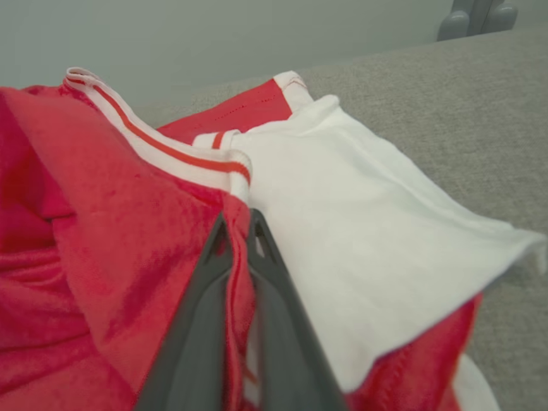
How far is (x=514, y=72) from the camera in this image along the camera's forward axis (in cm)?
18.6

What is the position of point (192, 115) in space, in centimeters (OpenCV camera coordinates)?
(-5.5, -6.1, 20.3)

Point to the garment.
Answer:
(80, 224)

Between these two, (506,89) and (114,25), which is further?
(114,25)

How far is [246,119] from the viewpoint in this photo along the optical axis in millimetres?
184

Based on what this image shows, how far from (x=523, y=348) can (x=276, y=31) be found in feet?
1.606

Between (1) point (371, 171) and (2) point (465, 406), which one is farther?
(1) point (371, 171)

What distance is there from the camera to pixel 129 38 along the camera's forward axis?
46.4 cm

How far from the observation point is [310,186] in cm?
12.6

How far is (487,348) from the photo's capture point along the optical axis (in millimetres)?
105

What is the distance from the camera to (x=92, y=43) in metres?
0.466

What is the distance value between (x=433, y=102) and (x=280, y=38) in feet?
1.221

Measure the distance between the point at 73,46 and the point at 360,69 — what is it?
496mm

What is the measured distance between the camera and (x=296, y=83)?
0.653 feet

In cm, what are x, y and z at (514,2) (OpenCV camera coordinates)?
(34.1, -28.8, 46.1)

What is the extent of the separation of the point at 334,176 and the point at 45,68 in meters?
0.608

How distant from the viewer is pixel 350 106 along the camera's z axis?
0.623 ft

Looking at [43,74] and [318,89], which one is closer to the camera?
[318,89]
